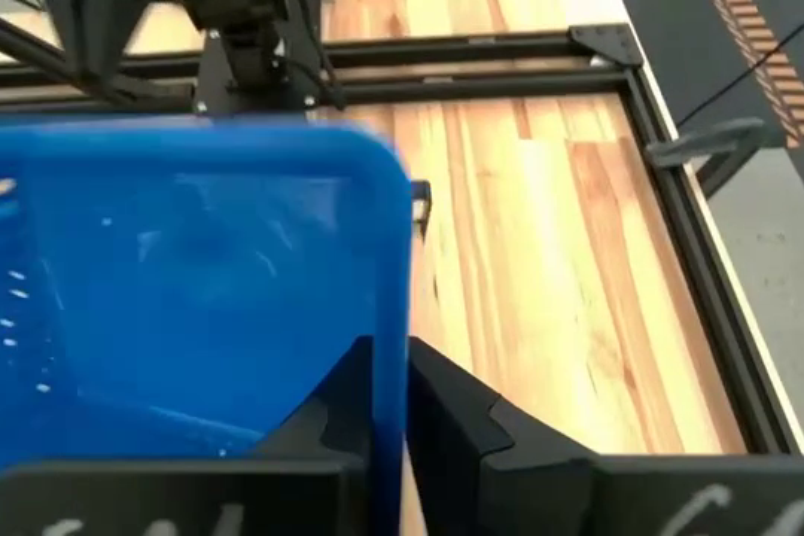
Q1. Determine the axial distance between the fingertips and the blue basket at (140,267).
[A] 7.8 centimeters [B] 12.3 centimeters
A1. [A]

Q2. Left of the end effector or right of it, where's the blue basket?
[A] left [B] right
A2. [A]

